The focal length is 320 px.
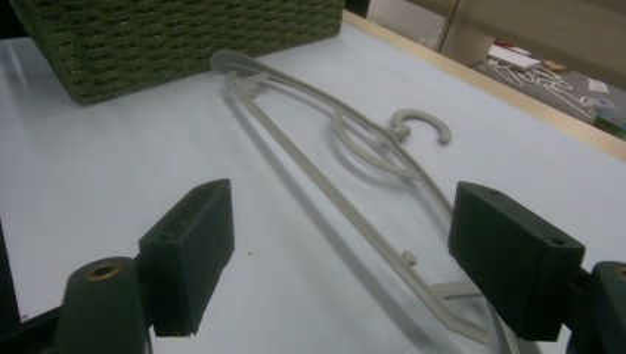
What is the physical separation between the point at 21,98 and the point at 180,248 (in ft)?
1.277

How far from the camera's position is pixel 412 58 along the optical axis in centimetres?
47.4

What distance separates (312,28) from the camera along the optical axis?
466 mm

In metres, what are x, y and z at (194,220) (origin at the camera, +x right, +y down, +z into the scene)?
(-0.027, 0.010, 0.073)

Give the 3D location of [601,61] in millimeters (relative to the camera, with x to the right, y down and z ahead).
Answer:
(1150, -461, 1269)

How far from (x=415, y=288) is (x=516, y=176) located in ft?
0.578

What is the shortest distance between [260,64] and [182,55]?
0.088 meters

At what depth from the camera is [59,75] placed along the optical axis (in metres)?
0.324

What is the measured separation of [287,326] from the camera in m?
0.192

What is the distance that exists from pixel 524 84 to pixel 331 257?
2.185m

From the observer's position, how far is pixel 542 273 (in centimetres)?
6.8

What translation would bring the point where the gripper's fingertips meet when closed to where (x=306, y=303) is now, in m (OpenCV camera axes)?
(-0.013, 0.074, 0.091)

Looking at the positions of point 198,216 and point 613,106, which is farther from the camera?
point 613,106

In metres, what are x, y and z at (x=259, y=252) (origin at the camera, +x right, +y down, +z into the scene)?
(-0.037, 0.054, 0.226)

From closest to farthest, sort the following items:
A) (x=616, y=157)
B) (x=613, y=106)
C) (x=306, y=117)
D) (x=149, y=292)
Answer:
(x=149, y=292) → (x=306, y=117) → (x=616, y=157) → (x=613, y=106)

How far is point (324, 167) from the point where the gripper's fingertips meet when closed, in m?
0.181

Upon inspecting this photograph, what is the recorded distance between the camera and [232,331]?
0.615 ft

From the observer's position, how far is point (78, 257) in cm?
21.2

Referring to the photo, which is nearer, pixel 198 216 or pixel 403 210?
pixel 198 216

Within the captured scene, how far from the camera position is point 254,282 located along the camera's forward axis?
0.689 feet

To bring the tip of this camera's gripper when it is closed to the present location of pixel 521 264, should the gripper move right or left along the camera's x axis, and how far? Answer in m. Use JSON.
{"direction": "right", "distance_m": 0.039}

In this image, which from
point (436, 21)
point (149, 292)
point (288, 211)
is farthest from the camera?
point (436, 21)

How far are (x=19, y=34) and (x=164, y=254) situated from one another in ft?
1.787

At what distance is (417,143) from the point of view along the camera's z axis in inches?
12.95

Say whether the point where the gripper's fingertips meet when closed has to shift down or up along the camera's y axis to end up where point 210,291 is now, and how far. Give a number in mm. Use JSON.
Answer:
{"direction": "down", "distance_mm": 22}

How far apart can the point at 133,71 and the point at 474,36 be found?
2.007 metres

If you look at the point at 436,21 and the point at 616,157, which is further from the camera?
the point at 436,21
